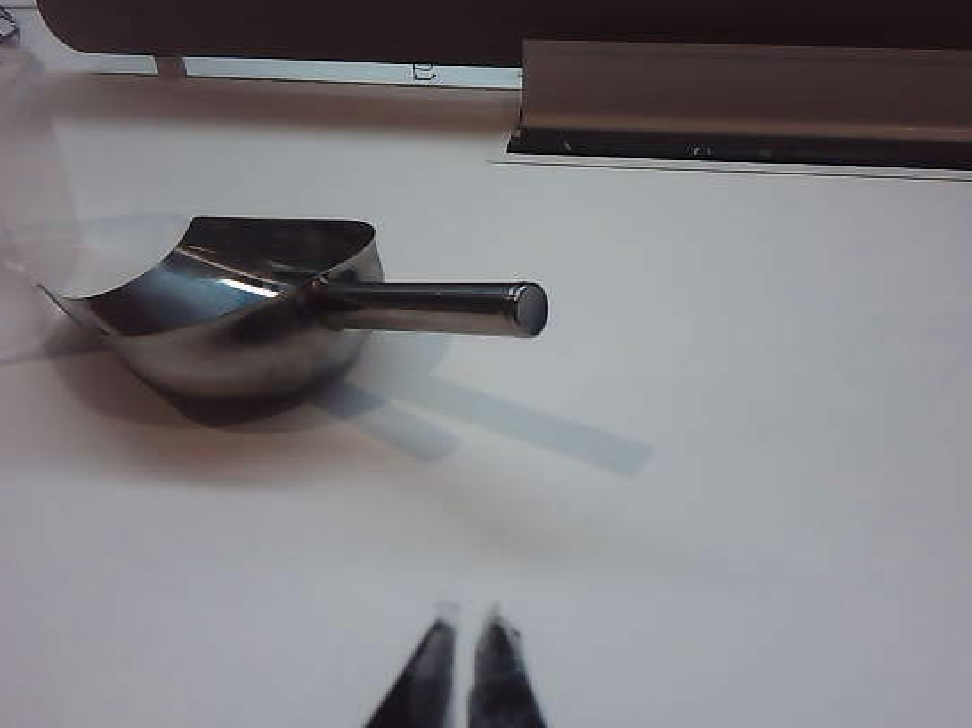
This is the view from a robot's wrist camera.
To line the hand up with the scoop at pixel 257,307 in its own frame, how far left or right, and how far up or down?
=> left 0.100 m, down 0.070 m
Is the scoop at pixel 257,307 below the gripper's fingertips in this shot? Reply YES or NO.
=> NO
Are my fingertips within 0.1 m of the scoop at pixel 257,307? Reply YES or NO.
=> NO
